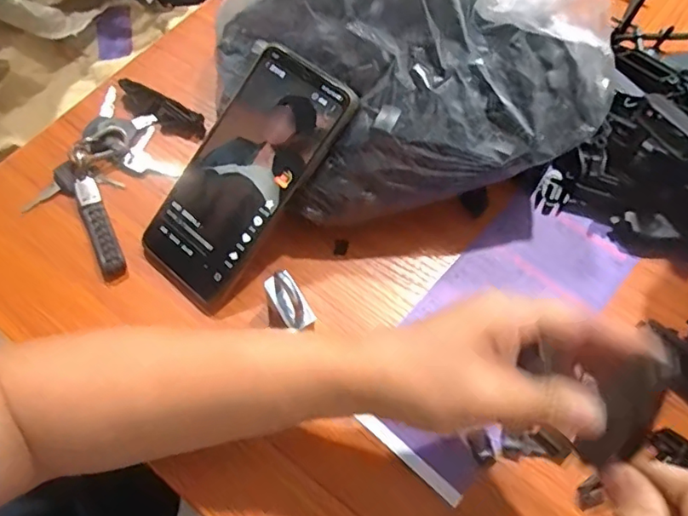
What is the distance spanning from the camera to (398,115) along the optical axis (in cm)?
35.3

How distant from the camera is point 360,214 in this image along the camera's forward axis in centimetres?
38.2

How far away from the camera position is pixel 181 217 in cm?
38.6

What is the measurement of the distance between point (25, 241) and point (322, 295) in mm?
230

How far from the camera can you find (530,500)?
33.7 centimetres

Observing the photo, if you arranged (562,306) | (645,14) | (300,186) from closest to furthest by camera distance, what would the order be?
(562,306) < (300,186) < (645,14)

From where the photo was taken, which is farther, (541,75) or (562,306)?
(541,75)

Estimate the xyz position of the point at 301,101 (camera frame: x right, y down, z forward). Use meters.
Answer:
(-0.028, -0.101, 0.362)

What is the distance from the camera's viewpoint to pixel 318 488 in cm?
33.3

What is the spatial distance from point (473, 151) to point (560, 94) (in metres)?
0.074

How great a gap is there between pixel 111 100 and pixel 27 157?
0.270ft

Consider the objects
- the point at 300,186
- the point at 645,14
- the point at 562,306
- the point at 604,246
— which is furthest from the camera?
the point at 645,14

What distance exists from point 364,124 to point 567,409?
0.661 ft

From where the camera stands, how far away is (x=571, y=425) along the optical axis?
0.252m

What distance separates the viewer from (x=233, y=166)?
0.372 metres

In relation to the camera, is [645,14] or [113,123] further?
[645,14]

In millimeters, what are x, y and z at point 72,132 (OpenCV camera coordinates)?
(-224, -104, 449)

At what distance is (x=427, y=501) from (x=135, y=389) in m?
0.183

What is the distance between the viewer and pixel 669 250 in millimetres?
421

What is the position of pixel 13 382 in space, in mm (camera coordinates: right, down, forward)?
(-161, 61, 263)

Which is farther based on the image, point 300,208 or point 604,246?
point 604,246

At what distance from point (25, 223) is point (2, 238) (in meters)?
0.020

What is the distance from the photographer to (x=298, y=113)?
1.189 ft
